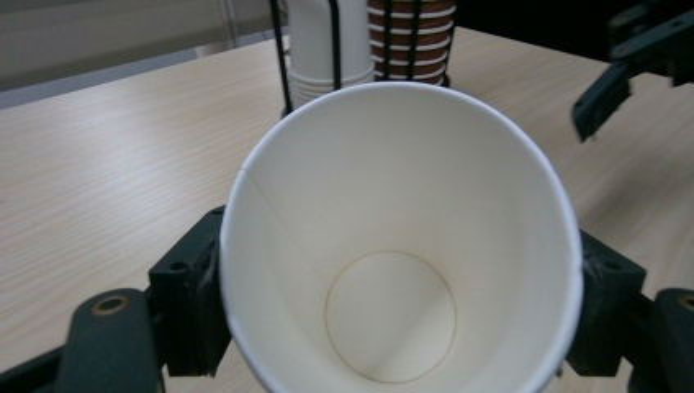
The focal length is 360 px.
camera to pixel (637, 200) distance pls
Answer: About 24.6 cm from the camera.
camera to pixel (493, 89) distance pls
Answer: About 39.4 cm from the camera.
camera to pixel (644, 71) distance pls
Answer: About 18.9 cm from the camera.
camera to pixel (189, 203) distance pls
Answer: About 25.9 cm from the camera.
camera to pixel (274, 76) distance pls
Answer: About 43.9 cm from the camera.
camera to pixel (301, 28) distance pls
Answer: About 26.8 cm from the camera.
